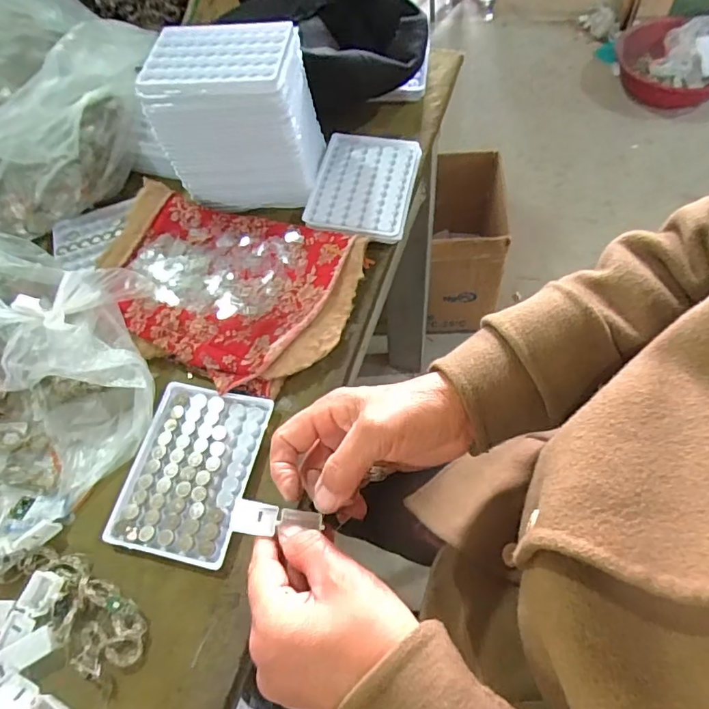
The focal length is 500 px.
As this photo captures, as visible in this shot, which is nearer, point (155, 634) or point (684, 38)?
point (155, 634)

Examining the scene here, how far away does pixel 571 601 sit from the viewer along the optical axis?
218 millimetres

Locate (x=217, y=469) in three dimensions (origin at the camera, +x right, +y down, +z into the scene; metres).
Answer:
(-0.103, 0.087, 0.379)

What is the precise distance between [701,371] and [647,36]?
5.834ft

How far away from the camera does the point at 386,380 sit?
1.184m

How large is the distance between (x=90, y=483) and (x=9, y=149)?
31.5cm

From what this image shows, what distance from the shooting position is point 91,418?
41.3 cm

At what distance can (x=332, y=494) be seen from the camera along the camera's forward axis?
0.291m

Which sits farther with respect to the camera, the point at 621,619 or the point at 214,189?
the point at 214,189

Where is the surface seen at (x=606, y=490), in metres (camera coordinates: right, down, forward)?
(0.112, 0.060, 0.222)

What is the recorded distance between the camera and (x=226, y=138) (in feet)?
1.455

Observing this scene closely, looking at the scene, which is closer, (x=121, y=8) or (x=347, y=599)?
(x=347, y=599)

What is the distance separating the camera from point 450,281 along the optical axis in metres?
1.050

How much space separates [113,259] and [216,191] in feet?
0.388

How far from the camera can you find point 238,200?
507mm

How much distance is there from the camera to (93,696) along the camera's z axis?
1.045ft

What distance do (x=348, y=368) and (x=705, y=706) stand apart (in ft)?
0.961

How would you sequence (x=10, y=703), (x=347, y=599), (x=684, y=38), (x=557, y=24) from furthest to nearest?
(x=557, y=24) → (x=684, y=38) → (x=10, y=703) → (x=347, y=599)

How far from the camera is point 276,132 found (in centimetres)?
43.2

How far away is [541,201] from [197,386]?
49.54 inches

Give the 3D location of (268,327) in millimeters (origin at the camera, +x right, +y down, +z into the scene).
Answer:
(-74, -23, 431)

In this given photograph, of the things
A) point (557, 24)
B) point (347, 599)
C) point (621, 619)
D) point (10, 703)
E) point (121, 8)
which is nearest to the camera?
point (621, 619)

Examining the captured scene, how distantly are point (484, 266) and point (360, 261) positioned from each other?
638 mm
